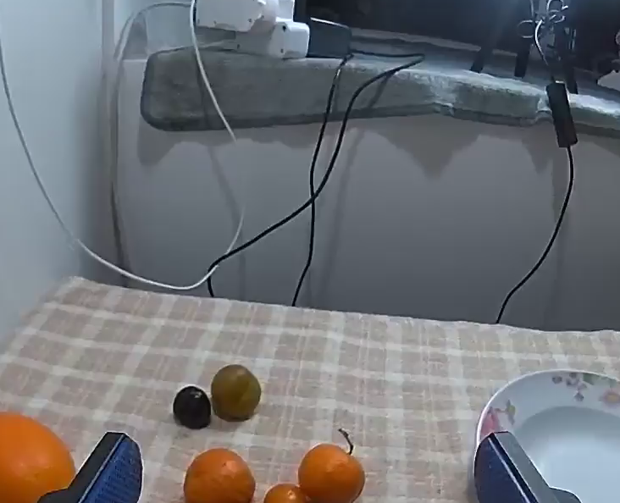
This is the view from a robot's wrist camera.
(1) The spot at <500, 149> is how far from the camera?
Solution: Roughly 0.54 m.
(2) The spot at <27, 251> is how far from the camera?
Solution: Roughly 0.42 m.
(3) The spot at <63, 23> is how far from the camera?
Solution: Roughly 0.43 m.
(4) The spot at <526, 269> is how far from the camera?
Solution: Roughly 0.60 m.
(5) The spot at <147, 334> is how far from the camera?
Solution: Roughly 0.41 m.
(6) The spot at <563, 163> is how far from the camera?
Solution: Roughly 0.54 m.
